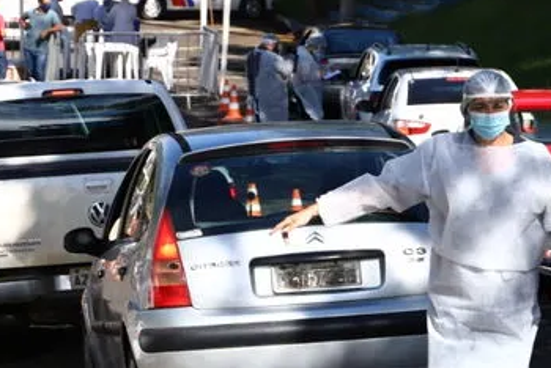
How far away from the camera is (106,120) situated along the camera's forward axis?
1532 centimetres

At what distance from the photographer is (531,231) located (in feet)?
27.9

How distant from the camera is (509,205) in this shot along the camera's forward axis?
8.48m

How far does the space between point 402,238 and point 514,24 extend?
1159 inches

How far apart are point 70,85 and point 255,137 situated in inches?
193

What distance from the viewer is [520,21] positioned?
3926 centimetres

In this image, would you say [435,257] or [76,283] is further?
[76,283]

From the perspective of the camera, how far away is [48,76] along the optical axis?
34.6 metres

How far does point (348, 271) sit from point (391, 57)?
17.7 meters

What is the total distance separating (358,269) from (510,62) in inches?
1032

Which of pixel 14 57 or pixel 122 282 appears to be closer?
pixel 122 282

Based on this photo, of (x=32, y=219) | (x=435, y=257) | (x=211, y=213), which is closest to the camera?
(x=435, y=257)

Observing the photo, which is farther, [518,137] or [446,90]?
[446,90]

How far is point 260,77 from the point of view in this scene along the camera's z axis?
99.2 feet

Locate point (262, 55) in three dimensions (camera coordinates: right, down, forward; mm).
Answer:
(-184, -1771, 30292)

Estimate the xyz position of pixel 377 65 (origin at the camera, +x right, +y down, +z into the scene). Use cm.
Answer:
(128, -150, 2760)

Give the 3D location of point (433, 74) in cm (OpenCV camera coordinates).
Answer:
(176, -122, 2437)

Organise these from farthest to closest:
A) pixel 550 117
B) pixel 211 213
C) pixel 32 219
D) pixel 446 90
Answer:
pixel 446 90, pixel 550 117, pixel 32 219, pixel 211 213

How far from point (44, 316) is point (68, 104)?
1776 mm

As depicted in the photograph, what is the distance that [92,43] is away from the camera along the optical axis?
33755 millimetres

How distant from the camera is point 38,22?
35.1m

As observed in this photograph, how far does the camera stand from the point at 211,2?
52.7 meters

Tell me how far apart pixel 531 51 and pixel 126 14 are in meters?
6.73
